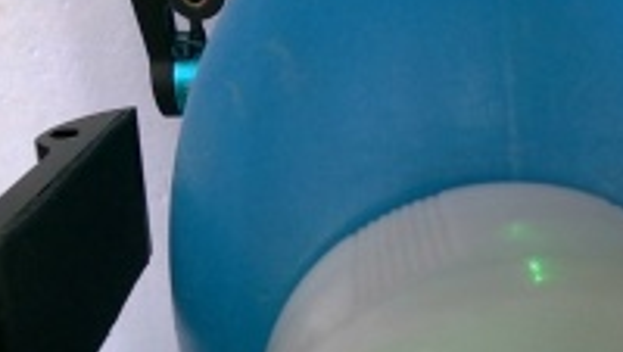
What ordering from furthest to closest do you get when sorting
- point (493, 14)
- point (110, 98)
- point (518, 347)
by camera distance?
point (110, 98) > point (493, 14) > point (518, 347)

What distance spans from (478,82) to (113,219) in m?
0.061

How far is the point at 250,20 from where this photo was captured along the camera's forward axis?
0.079 meters

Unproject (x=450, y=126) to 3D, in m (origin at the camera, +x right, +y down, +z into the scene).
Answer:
(0.015, -0.005, 0.070)

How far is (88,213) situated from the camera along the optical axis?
3.74 inches

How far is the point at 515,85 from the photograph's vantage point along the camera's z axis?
0.229ft

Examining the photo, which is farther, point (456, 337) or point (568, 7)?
point (568, 7)

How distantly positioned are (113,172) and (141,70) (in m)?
0.156

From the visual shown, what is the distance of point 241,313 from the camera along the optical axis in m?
0.079

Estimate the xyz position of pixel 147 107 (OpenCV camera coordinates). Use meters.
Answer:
(-0.061, -0.026, 0.256)

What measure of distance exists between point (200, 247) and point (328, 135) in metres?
0.022

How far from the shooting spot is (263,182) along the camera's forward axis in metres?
0.076

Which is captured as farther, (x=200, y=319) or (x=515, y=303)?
(x=200, y=319)

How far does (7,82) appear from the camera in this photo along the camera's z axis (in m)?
0.257

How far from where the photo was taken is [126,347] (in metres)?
0.294

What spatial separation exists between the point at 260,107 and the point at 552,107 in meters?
0.032

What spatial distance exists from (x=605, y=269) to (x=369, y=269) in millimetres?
20

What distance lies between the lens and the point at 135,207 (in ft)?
0.392

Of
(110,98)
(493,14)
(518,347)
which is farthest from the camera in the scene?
(110,98)

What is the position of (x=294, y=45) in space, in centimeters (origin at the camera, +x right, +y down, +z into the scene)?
(-0.2, -1.5, 7.6)

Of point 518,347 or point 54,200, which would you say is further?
point 54,200

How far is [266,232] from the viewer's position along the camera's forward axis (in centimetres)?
7.6

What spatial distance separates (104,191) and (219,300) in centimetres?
2.9
